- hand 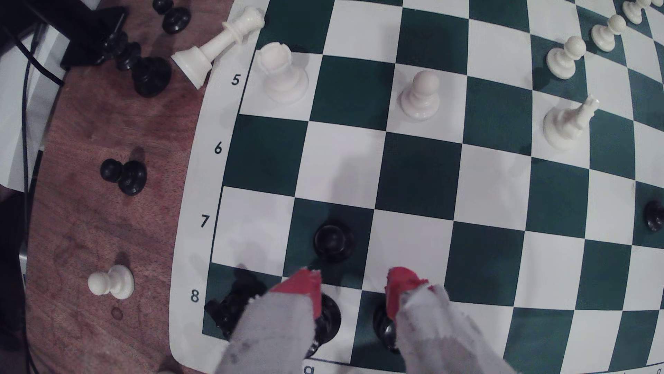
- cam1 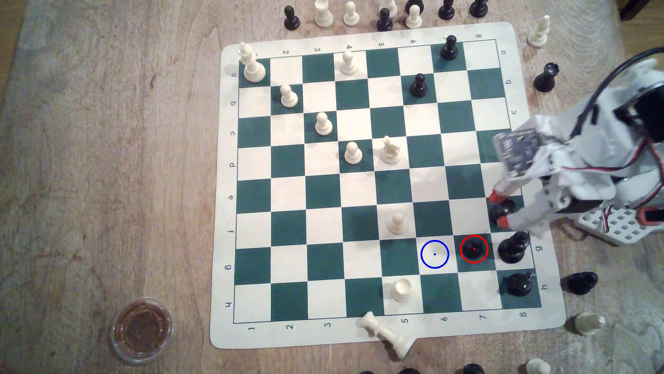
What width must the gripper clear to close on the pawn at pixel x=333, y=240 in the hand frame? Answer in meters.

Approx. 0.018 m.

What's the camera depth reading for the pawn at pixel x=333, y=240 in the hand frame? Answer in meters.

Approx. 0.179 m.

